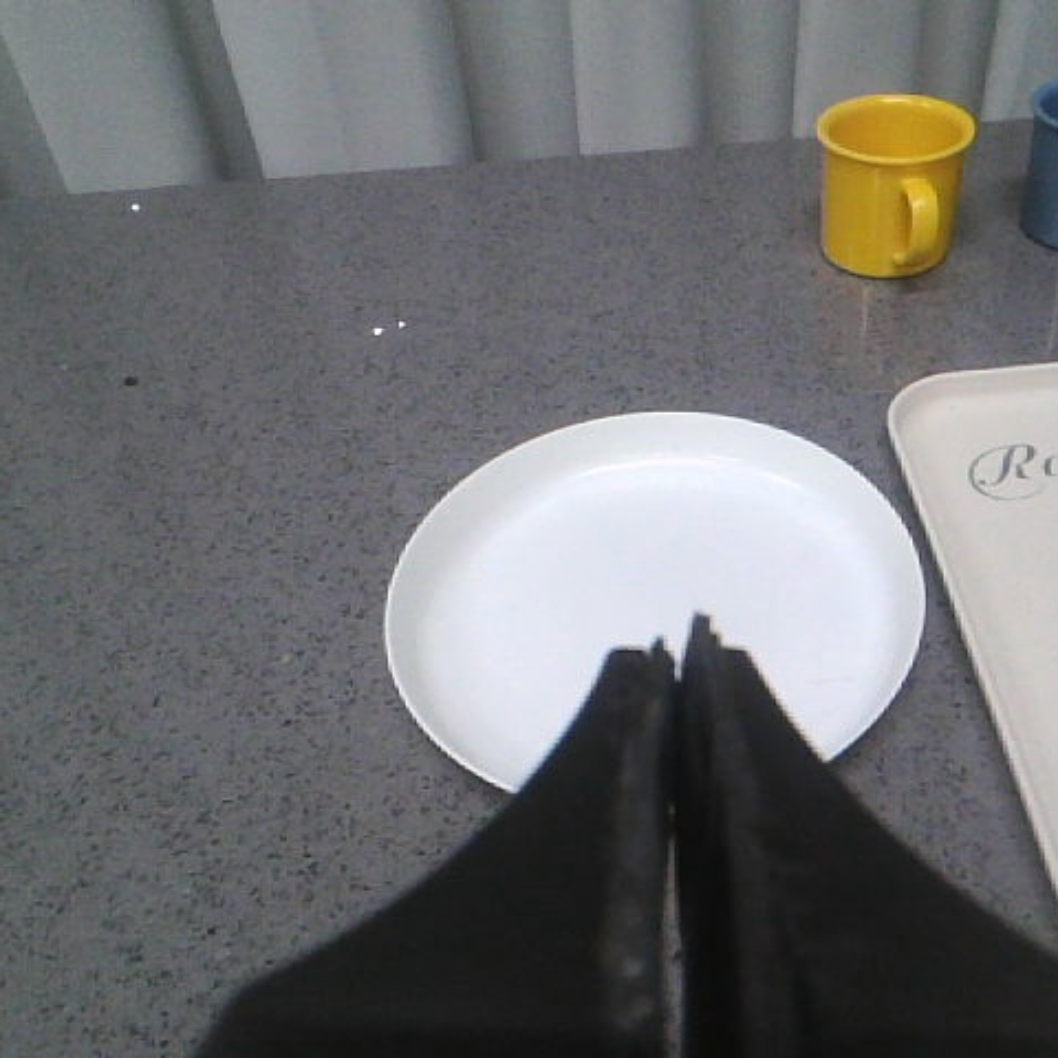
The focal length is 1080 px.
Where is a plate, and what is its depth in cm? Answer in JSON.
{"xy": [620, 527], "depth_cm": 42.4}
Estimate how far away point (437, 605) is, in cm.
38.7
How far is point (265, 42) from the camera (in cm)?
61.9
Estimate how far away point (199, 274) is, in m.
0.590
